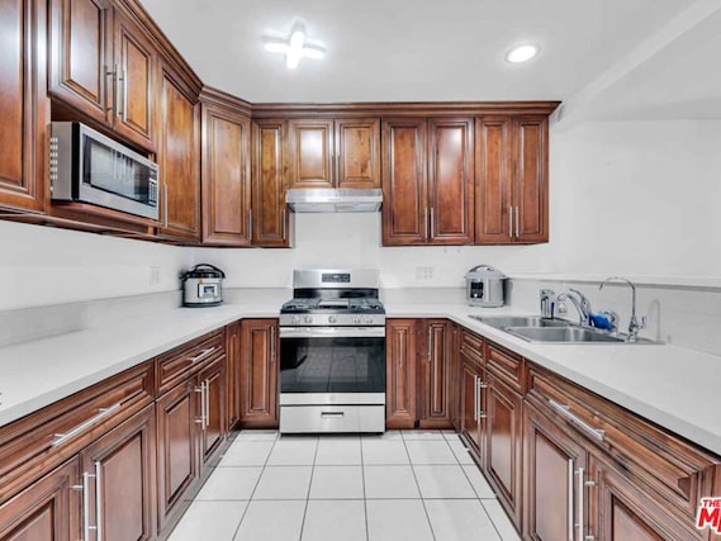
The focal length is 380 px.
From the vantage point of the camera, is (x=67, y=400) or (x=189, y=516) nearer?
(x=67, y=400)

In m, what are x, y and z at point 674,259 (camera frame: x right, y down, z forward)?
(2.54, -0.09, 3.14)

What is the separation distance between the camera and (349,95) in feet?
8.70

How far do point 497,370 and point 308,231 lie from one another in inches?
73.4

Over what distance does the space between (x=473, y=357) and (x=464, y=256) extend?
113 cm

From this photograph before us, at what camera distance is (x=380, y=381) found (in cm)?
260

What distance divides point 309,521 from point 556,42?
8.89 ft

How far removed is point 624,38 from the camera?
201 centimetres

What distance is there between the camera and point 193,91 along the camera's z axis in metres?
2.42

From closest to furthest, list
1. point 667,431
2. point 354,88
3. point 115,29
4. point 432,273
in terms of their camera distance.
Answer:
point 667,431, point 115,29, point 354,88, point 432,273

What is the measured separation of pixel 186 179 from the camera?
236cm

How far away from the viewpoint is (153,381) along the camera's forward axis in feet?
4.83

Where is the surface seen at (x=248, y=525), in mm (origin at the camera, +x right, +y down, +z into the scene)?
(-514, 1171, 1738)

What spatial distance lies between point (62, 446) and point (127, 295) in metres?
1.40

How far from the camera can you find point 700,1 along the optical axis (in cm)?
171

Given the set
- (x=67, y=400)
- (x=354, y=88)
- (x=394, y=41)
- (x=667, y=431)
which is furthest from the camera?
(x=354, y=88)

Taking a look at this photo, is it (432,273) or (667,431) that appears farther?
(432,273)

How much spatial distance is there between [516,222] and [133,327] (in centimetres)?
260

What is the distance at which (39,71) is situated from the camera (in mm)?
1192

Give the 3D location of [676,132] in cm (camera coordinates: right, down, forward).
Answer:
(255, -112, 314)

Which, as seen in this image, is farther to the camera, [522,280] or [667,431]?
[522,280]

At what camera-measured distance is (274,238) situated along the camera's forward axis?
2855 millimetres

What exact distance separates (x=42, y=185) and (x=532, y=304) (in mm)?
2769
